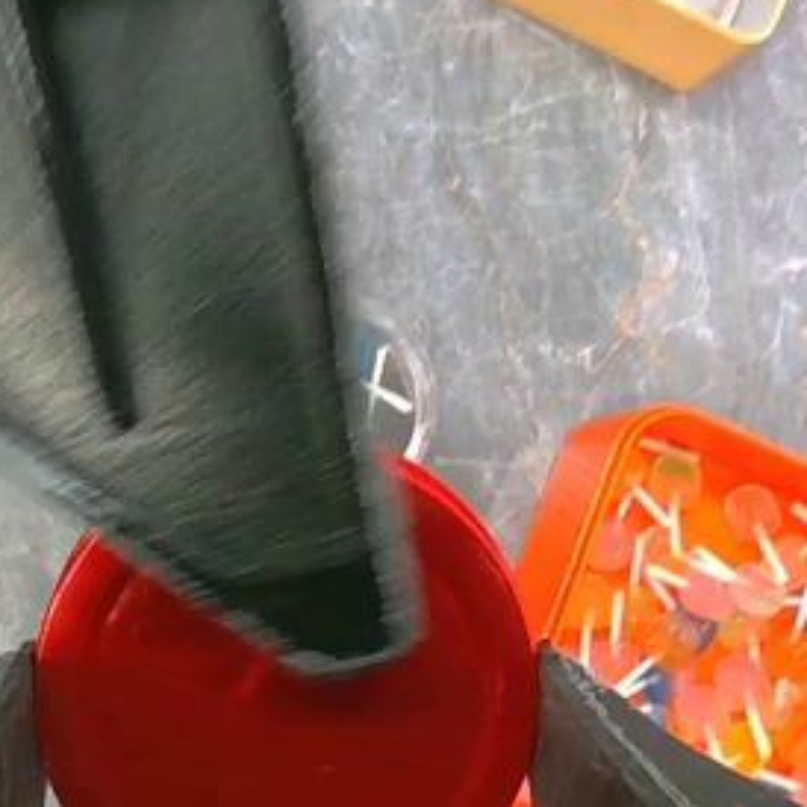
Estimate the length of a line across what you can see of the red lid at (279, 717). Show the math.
Physical size: about 6.0 cm
Opposite edges: (50, 775), (530, 655)
Size in pixels = sqrt((530 - 50)^2 + (775 - 655)^2) = 495 px
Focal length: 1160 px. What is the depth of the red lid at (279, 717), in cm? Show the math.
Distance = focal length * physical size / size in pixels = 1160 * 6.0 / 495 = 14.1 cm
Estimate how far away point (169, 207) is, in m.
0.105
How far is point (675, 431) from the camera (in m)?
0.439
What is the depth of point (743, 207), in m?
0.476
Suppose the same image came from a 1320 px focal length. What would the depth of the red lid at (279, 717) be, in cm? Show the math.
Distance = focal length * physical size / size in pixels = 1320 * 6.0 / 495 = 16.0 cm
